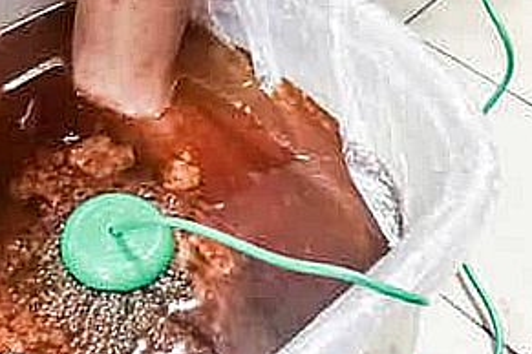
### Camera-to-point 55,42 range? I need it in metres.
1.48 m

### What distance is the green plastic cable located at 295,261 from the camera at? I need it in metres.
1.27 m

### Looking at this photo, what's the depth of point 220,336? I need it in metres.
1.34 m

